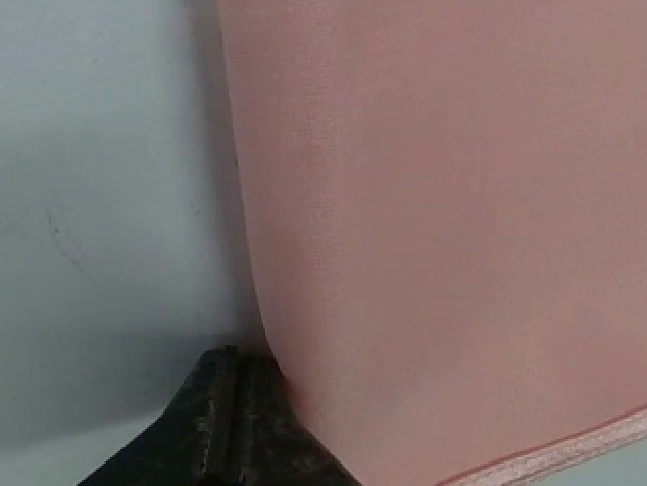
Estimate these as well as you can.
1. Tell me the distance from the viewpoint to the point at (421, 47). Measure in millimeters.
127 mm
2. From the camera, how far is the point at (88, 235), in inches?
5.1 in
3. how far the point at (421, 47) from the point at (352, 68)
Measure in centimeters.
1.2 cm
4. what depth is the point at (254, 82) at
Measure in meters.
0.122 m
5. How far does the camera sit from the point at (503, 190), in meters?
0.145 m
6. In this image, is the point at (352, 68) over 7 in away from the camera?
no
